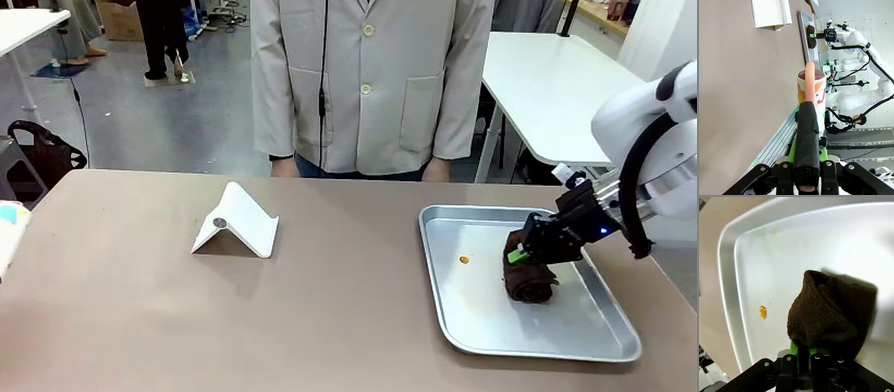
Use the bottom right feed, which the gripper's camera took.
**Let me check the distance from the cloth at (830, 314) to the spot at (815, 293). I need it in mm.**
19 millimeters

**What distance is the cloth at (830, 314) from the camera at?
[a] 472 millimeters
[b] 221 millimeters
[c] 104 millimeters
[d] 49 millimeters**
[c]

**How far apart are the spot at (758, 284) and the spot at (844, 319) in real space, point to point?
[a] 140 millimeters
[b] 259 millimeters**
[a]

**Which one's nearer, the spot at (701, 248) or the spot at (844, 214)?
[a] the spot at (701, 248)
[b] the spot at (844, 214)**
[b]

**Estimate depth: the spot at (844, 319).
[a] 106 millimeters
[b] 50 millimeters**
[a]

